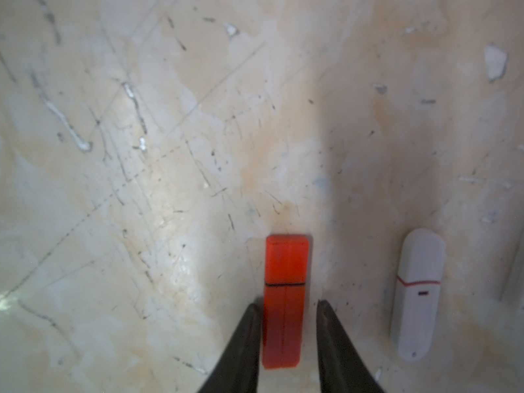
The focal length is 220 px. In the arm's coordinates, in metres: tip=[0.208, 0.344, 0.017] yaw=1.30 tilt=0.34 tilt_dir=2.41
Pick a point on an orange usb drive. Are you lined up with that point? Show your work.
Orange usb drive: at (285, 302)
Where the gripper would land: (288, 315)
Error right in the image ≈ -0.002 m
Error up in the image ≈ 0.008 m
Image right, in the arm's axes = (cos(yaw), sin(yaw)) = (cos(1.30), sin(1.30)) = (0.267, 0.964)
Image up, in the arm's axes = (-sin(yaw), cos(yaw)) = (-0.964, 0.267)
Move = error right × image right + error up × image up = -0.002 × (0.267, 0.964) + 0.008 × (-0.964, 0.267) = (-0.008, 0.000) m
Target = tip + move = (0.208, 0.344) + (-0.008, 0.000) = (0.200, 0.344) m
Distance to move = √((-0.008)² + 0.000²) = 0.008 m
Lined up (within 0.02 m)? 0.008 < 0.02, so yes
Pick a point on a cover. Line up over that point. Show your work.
Cover: at (287, 260)
Where the gripper would land: (288, 315)
Error right in the image ≈ -0.002 m
Error up in the image ≈ 0.025 m
Image right, in the arm's axes = (cos(yaw), sin(yaw)) = (cos(1.30), sin(1.30)) = (0.267, 0.964)
Image up, in the arm's axes = (-sin(yaw), cos(yaw)) = (-0.964, 0.267)
Move = error right × image right + error up × image up = -0.002 × (0.267, 0.964) + 0.025 × (-0.964, 0.267) = (-0.025, 0.005) m
Target = tip + move = (0.208, 0.344) + (-0.025, 0.005) = (0.183, 0.349) m
Distance to move = √((-0.025)² + 0.005²) = 0.025 m
Already lined up (within 0.02 m)? 0.025 ≥ 0.02, so no
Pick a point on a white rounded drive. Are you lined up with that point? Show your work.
White rounded drive: at (417, 292)
Where the gripper would land: (288, 315)
Error right in the image ≈ 0.058 m
Error up in the image ≈ 0.008 m
Image right, in the arm's axes = (cos(yaw), sin(yaw)) = (cos(1.30), sin(1.30)) = (0.267, 0.964)
Image up, in the arm's axes = (-sin(yaw), cos(yaw)) = (-0.964, 0.267)
Move = error right × image right + error up × image up = 0.058 × (0.267, 0.964) + 0.008 × (-0.964, 0.267) = (0.008, 0.058) m
Target = tip + move = (0.208, 0.344) + (0.008, 0.058) = (0.216, 0.402) m
Distance to move = √(0.008² + 0.058²) = 0.059 m
Lined up (within 0.02 m)? 0.059 ≥ 0.02, so no
